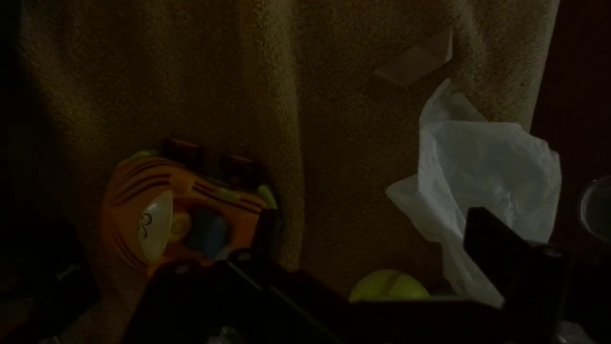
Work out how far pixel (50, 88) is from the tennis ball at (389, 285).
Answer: 27.3 cm.
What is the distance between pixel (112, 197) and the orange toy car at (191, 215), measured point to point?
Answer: 4.9 cm.
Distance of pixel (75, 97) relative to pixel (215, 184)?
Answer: 12.0 cm.
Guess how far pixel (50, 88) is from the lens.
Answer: 24.3 cm.
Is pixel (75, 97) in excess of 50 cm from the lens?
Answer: No.
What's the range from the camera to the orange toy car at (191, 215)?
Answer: 23.1 cm.
